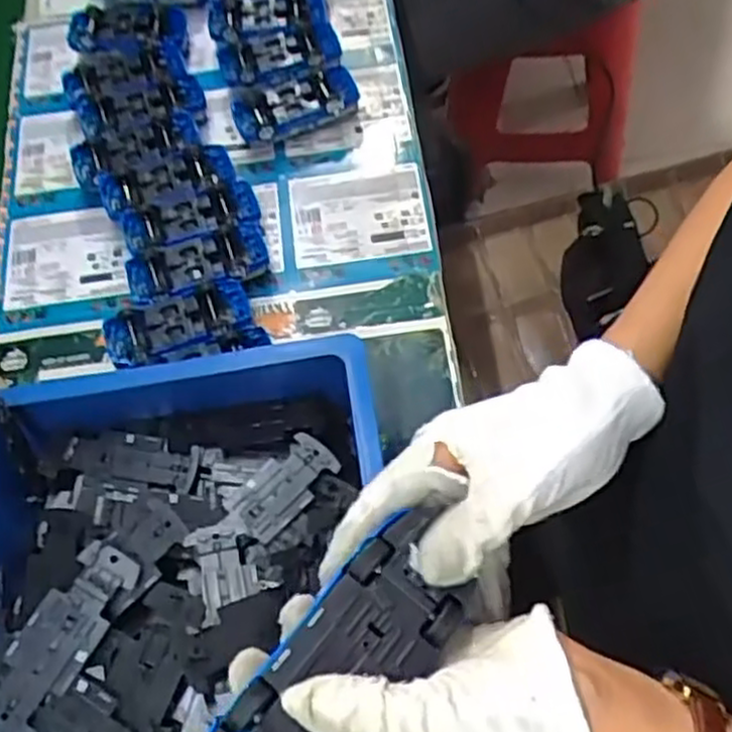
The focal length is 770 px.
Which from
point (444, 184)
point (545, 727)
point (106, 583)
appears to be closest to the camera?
point (545, 727)

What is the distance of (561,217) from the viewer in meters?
1.24

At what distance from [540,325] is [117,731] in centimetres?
86.7

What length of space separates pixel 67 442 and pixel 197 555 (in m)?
0.17

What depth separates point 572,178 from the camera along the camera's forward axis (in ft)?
5.48

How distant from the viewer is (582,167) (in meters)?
1.63

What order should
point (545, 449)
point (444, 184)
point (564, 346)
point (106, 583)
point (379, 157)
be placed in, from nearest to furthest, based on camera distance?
point (545, 449)
point (106, 583)
point (379, 157)
point (564, 346)
point (444, 184)

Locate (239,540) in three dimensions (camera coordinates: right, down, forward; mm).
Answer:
(-90, 124, 547)

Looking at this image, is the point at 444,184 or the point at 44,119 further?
the point at 444,184

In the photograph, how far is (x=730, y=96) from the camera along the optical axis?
203.0 centimetres

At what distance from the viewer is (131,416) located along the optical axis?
626mm

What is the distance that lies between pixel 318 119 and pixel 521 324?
1.679ft

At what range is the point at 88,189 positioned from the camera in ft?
2.56

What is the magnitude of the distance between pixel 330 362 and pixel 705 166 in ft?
3.25

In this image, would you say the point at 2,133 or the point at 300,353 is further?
the point at 2,133

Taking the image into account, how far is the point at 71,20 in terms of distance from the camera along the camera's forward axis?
92.6 centimetres

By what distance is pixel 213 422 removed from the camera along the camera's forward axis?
614 mm

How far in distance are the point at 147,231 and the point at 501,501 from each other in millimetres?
526

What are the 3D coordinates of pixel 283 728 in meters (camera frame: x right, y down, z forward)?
(-0.030, 0.133, 0.282)

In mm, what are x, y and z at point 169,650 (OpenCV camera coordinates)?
(-129, 187, 507)

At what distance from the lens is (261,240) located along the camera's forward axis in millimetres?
751

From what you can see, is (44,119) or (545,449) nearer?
(545,449)

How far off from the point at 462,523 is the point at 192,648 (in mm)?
269
